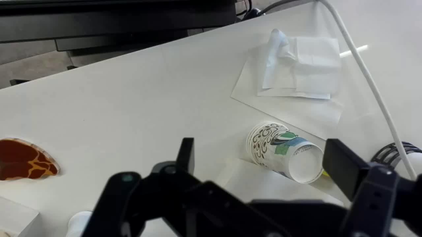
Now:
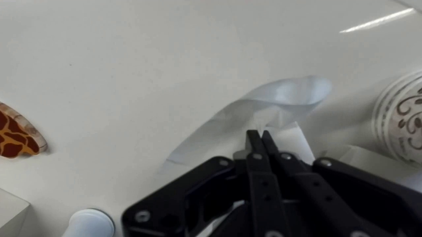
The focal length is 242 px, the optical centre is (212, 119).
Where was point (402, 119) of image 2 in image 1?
[254, 144]
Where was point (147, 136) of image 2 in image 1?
[128, 160]
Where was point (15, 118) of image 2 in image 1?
[43, 152]
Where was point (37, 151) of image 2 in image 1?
[55, 173]
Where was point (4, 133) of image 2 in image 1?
[34, 163]
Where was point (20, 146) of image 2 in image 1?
[44, 170]
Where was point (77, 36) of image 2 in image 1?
[91, 105]
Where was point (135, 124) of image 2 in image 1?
[121, 153]
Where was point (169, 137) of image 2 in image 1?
[142, 160]
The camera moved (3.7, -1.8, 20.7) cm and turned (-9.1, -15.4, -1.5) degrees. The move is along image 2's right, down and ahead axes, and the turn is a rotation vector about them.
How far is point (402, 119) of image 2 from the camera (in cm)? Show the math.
Same point in image 1: (254, 144)
Lens distortion: small
With the camera's turn undone = (254, 144) rotated by (9.1, 15.4, 1.5) degrees = (326, 108)
Disparity in x = 326 − 402 = -76 px
Pixels from centre = 326 − 212 = 114 px
Depth = (focal length × move right − pixels from centre × move ahead) ÷ disparity = (242 × 3.7 − 114 × 20.7) ÷ (-76) = (895.4 − 2359.8) ÷ (-76) = -1464.4 ÷ (-76) = 19.3 cm
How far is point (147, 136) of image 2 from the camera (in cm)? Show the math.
Same point in image 1: (128, 160)
Lens distortion: small
With the camera's turn undone = (128, 160) rotated by (9.1, 15.4, 1.5) degrees = (196, 119)
Disparity in x = 196 − 147 = 49 px
Pixels from centre = 196 − 212 = -16 px
Depth = (focal length × move right − pixels from centre × move ahead) ÷ disparity = (242 × 3.7 − (-16) × 20.7) ÷ 49 = (895.4 − (-331.2)) ÷ 49 = 1226.6 ÷ 49 = 25.0 cm
